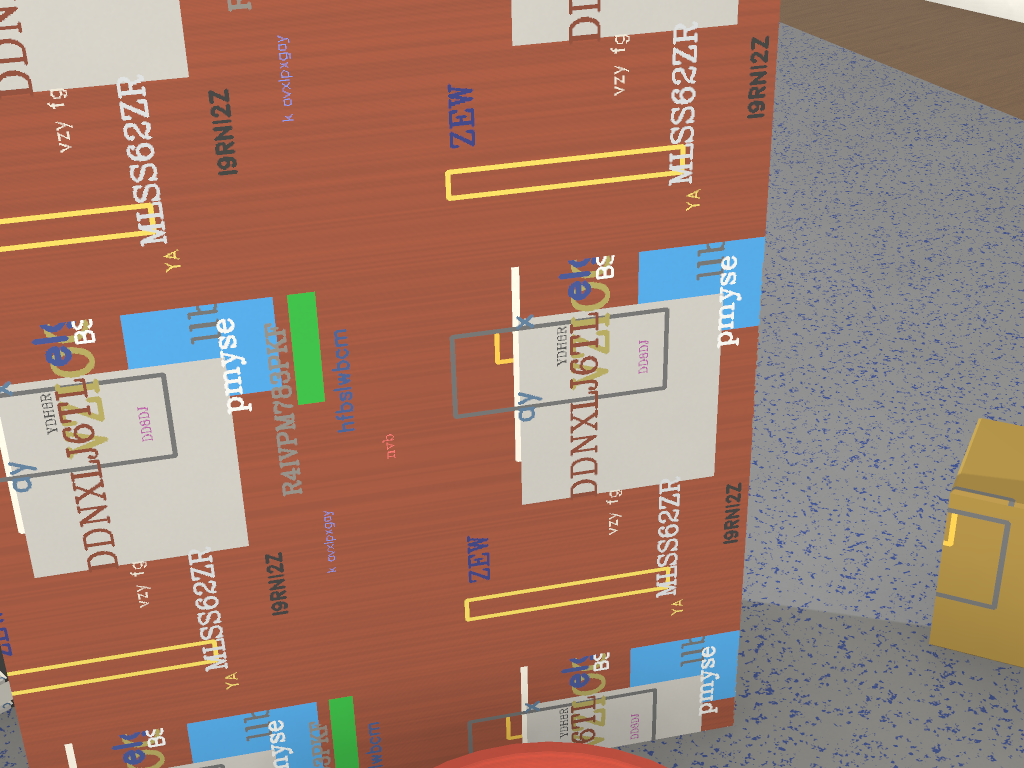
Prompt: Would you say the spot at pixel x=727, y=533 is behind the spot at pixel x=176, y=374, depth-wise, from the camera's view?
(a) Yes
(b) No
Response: (a)

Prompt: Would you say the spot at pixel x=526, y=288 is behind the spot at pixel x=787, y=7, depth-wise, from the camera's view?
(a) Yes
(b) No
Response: (b)

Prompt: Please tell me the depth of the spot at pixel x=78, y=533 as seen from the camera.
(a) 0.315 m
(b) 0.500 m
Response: (a)

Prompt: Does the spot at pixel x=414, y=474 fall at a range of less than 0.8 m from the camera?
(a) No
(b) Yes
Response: (b)

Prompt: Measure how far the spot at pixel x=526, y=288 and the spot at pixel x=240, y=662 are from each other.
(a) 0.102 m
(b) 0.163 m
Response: (a)

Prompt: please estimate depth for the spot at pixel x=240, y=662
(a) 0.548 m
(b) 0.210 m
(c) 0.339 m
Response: (c)

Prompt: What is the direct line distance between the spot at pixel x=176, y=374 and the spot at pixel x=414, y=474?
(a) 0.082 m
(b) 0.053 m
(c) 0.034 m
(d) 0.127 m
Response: (b)

